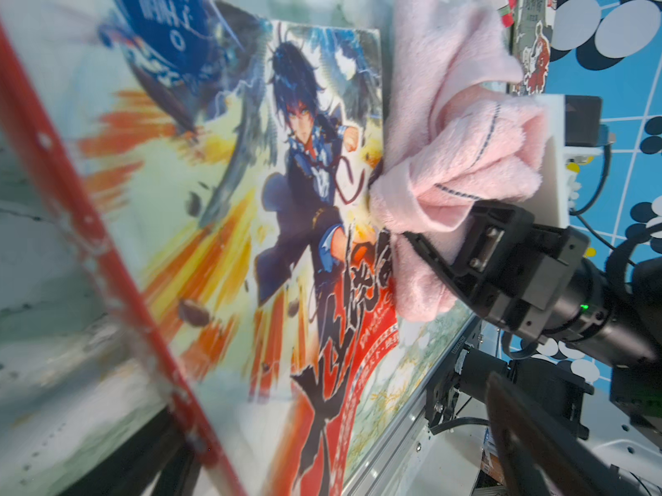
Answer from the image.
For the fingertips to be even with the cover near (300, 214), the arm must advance 5 cm.
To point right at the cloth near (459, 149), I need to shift 6 cm right and 6 cm up.
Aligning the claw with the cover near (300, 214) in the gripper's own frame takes 2 cm left and 4 cm up.
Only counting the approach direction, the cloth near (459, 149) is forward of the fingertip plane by 9 cm.
